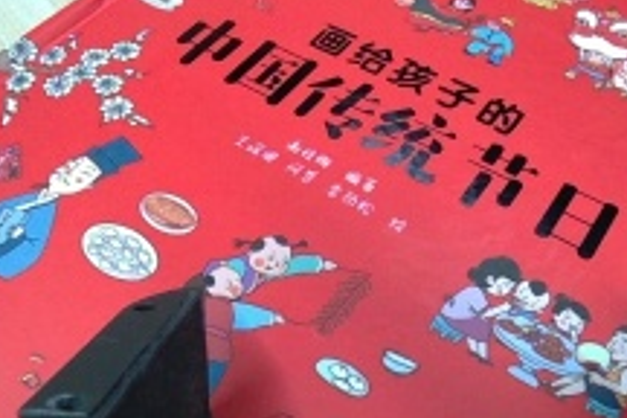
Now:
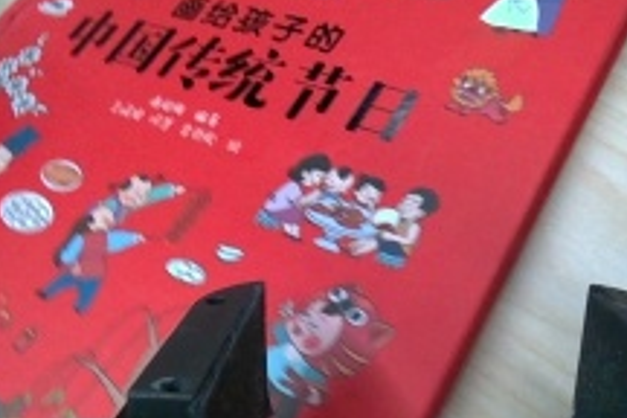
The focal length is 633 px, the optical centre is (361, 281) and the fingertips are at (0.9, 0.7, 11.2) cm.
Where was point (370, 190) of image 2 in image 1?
[570, 316]
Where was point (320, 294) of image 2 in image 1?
out of view
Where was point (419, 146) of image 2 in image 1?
[625, 273]
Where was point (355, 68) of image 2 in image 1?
[540, 161]
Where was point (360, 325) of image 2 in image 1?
out of view
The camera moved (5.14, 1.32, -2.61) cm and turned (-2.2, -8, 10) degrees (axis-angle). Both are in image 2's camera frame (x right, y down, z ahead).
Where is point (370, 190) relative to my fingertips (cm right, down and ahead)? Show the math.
In image 1: (570, 316)
Lens distortion: small
Corrected for the turn = (570, 316) rotated by (2.2, 8, -10) degrees = (674, 246)
Disparity in x = 674 - 370 = 304 px
Pixels from centre = 674 - 361 = 313 px
Depth = (focal length * move right - pixels from centre * move ahead) / disparity = (633 * 5.14 - 313 * (-2.61)) / 304 = (3253.62 - (-816.93)) / 304 = 4070.55 / 304 = 13.4 cm
Right of the camera = (x - centre x) * depth / focal length = (370 - 361) * 13.4 / 633 = 0.2 cm
Down from the camera = (y - centre y) * depth / focal length = (190 - 281) * 13.4 / 633 = -1.9 cm
From the fingertips = (right, down, depth) - fingertips = (0.2, -1.9, 13.4) - (0.9, 0.7, 11.2) = (-0.7, -2.6, 2.2) cm
Would the fingertips close on that exact spot? no
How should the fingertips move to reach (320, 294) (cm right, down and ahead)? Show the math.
In image 1: out of view, so can't triangulate
Depth by eye ≈ 12.5 cm
Right of the camera = (x - centre x) * depth / focal length = (320 - 361) * 12.5 / 633 = -0.8 cm
Down from the camera = (y - centre y) * depth / focal length = (294 - 281) * 12.5 / 633 = 0.3 cm
From the fingertips = (right, down, depth) - fingertips = (-0.8, 0.3, 12.5) - (0.9, 0.7, 11.2) = (-1.7, -0.4, 1.3) cm
Would the fingertips close on that exact spot? maybe
